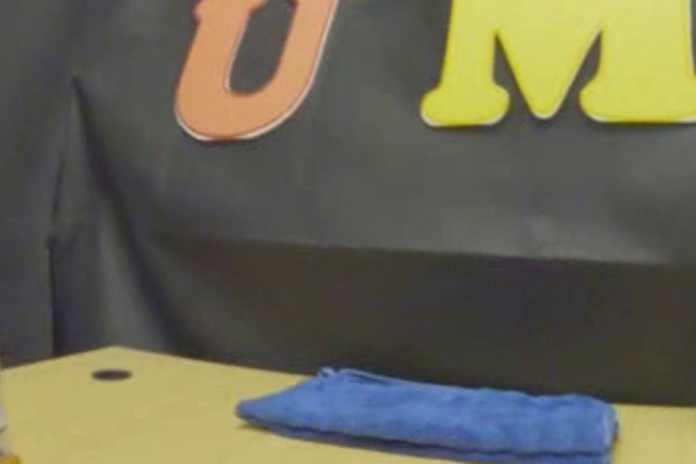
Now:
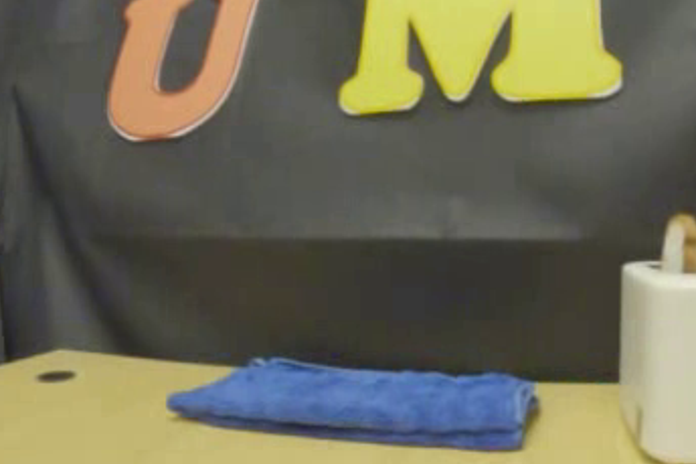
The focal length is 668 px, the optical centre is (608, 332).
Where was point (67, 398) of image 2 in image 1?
[126, 400]
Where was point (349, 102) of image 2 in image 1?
[431, 113]
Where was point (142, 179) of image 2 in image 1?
[211, 180]
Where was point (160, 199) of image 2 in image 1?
[229, 202]
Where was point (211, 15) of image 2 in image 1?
[286, 17]
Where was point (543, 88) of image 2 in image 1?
[632, 109]
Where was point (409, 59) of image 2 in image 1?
[495, 73]
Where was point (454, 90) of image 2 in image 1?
[541, 107]
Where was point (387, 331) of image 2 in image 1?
[462, 346]
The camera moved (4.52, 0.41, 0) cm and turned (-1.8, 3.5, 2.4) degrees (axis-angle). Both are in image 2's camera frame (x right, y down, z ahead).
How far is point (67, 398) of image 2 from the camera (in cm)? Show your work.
In image 1: (126, 400)
Lens distortion: too large to triangulate
Estimated depth ≈ 58.5 cm
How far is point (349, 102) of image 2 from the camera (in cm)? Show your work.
In image 1: (431, 113)
Lens distortion: too large to triangulate
Estimated depth ≈ 75.3 cm
